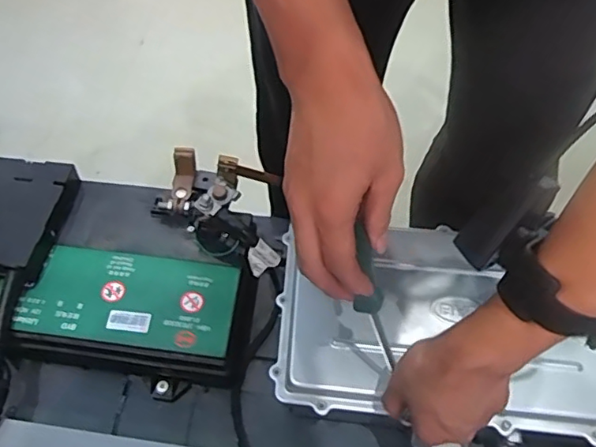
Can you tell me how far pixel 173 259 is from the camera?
0.586m

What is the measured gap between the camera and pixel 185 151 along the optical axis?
60.8 centimetres

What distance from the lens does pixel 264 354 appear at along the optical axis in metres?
0.596

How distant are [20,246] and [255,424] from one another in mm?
297

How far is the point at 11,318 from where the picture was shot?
1.719 feet

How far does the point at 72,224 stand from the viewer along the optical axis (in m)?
0.600

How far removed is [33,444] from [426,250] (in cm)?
42.5

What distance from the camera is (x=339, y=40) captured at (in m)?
0.328

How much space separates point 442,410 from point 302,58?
0.269 m

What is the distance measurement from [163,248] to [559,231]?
15.73 inches

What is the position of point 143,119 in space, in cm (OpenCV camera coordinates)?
(-34.3, -23.0, 120.8)

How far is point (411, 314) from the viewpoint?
0.542 metres

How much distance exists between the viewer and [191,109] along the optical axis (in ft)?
4.076

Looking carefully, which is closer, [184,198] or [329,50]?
[329,50]

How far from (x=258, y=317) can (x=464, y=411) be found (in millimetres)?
258

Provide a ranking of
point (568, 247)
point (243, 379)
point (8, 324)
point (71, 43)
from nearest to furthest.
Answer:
point (568, 247), point (8, 324), point (243, 379), point (71, 43)

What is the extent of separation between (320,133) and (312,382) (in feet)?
0.839

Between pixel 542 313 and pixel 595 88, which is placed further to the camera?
pixel 595 88

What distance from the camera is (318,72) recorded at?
333mm

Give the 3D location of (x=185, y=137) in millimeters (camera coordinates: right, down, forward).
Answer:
(-251, -190, 1218)

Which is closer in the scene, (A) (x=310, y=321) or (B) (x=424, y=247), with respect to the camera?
(A) (x=310, y=321)

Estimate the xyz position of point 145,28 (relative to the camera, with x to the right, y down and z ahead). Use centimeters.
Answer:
(-38.4, -49.0, 137.2)

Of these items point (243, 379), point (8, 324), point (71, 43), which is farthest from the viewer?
point (71, 43)
